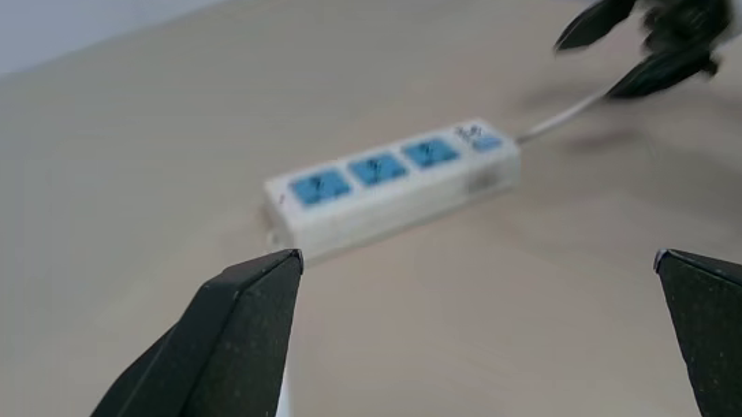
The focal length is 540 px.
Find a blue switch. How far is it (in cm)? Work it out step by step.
Position in the image: (320, 187)
Endpoints: (297, 195), (343, 180)
Apparent span = sqrt((343 - 297)^2 + (195 - 180)^2) = 48 px
Physical span ≈ 3.2 cm
Depth = focal length * physical span / apparent span = 540 * 3.2 / 48 = 36.0 cm
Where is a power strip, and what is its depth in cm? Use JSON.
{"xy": [340, 204], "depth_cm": 33.9}
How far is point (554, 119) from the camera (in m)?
0.473
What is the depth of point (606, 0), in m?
0.445
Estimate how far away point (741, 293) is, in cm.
7.6
